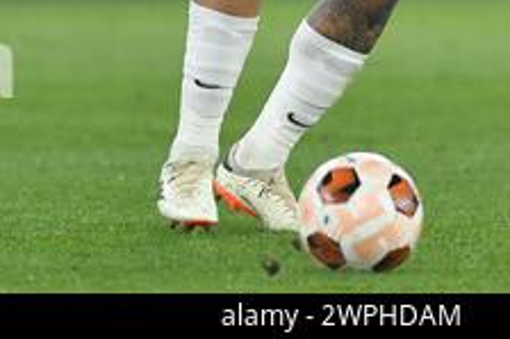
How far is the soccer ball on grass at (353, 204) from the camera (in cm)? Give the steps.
Edges: (297, 209), (424, 209)
Real size: about 31.3 cm
Size in pixels = 424 - 297 = 127 px
Focal length: about 5460 px
Depth = focal length * real size / size in pixels = 5460 * 31.3 / 127 = 1345.7 cm
